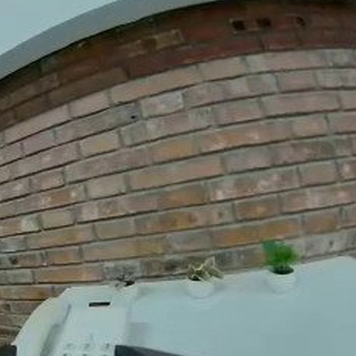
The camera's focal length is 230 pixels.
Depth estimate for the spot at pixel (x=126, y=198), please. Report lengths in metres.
That's 0.598 metres.
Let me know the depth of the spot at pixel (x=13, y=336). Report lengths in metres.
About 0.555 metres from the camera.
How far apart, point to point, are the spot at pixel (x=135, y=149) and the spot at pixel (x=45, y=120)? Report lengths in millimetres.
My estimate is 278 millimetres.
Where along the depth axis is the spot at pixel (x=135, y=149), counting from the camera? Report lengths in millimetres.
606 millimetres from the camera.
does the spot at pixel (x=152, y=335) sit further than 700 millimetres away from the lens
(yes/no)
No.
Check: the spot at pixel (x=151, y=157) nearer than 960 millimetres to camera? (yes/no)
Yes.
